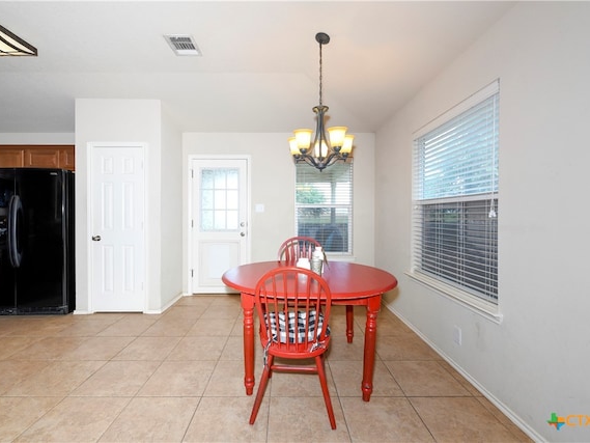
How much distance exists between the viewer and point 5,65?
2.75 meters

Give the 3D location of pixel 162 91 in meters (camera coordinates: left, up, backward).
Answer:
(1.48, 1.45, -3.11)

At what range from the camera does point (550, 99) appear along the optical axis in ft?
4.39

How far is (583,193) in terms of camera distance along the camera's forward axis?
3.84ft

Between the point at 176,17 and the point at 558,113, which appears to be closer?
the point at 558,113

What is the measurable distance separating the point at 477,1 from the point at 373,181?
2.64 metres

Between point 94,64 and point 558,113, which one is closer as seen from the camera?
point 558,113

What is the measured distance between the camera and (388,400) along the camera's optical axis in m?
1.73

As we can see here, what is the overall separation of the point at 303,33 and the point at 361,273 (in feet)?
6.18

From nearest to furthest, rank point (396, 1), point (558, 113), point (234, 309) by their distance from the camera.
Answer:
point (558, 113), point (396, 1), point (234, 309)

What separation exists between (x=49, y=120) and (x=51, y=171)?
3.63 ft

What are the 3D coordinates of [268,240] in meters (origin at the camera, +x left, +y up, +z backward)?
(0.40, -0.28, -4.18)

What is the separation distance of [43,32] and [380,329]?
393 centimetres

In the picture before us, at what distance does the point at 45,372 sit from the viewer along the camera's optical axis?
2116mm

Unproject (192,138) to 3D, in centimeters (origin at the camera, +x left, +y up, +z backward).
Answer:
(153, 125, -417)

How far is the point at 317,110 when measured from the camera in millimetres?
2137

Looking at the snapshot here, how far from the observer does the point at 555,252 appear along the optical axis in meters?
1.30

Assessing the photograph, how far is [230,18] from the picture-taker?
195 centimetres

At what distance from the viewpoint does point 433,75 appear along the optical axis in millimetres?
2390

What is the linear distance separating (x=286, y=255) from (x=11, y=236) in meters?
3.15

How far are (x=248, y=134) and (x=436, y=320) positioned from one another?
3430 mm

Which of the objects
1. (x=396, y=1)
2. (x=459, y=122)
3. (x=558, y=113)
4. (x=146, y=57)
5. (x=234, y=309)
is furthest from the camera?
(x=234, y=309)
